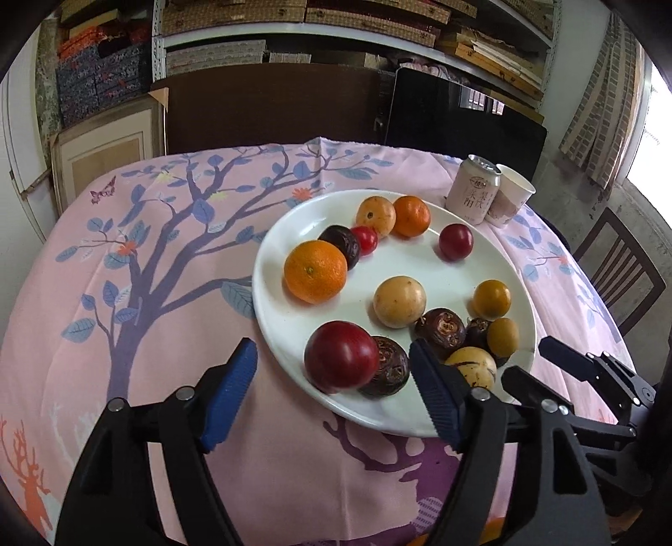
1. If the orange at (316, 268) slid steadily rightward across the picture while the paper cup stayed put, would their side-to-side gap shrink at first?
yes
2. If the orange at (316, 268) were nudged slightly to the right from the camera's view, would the orange at (316, 268) and the paper cup end up closer together or further apart?
closer together
3. Which side of the image is free of the red tomato at (456, 240), left or right?
left
4. If the red tomato at (456, 240) were slid sideways to the farther side edge of the photo, which edge would it reach, right or left?
left
